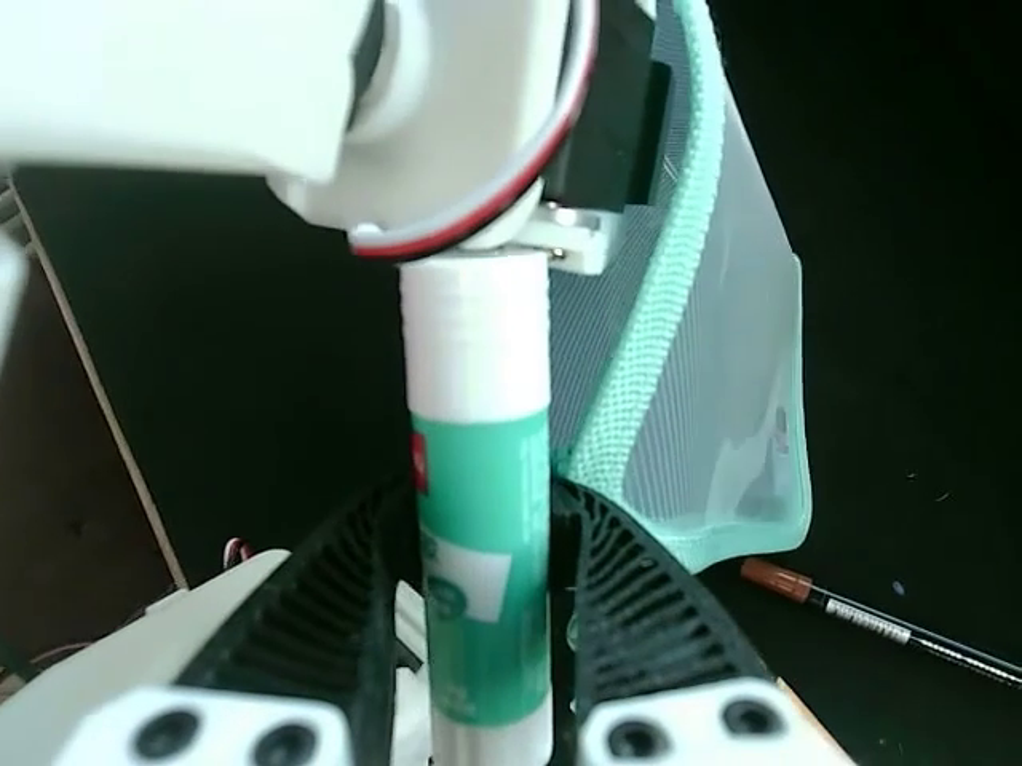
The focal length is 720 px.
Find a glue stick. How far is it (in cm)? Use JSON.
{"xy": [476, 310], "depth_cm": 10.1}
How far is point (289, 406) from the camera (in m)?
0.377
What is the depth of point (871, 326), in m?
0.317
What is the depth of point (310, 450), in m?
0.363
